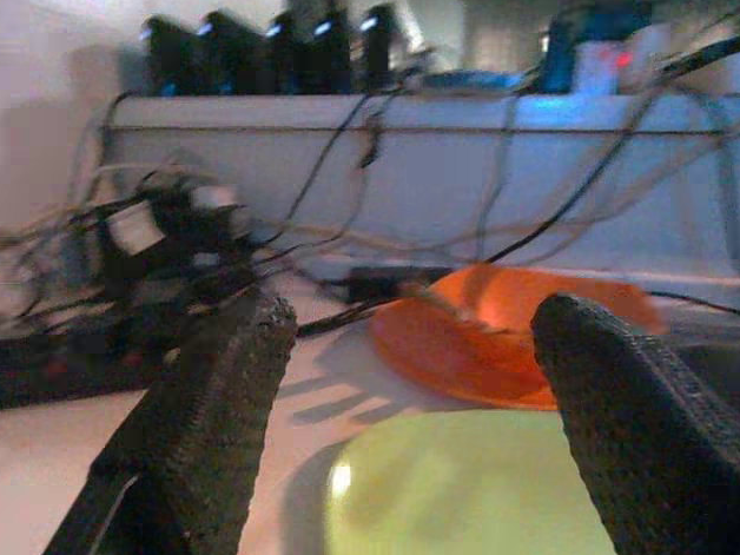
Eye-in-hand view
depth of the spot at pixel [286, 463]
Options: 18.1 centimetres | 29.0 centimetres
29.0 centimetres
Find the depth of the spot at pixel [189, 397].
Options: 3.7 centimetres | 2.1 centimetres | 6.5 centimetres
6.5 centimetres
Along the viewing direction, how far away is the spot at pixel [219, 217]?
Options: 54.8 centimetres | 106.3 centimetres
54.8 centimetres
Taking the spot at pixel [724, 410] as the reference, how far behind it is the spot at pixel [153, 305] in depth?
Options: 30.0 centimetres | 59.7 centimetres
30.0 centimetres
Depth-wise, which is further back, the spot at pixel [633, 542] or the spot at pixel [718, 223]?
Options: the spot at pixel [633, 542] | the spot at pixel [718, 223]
the spot at pixel [718, 223]
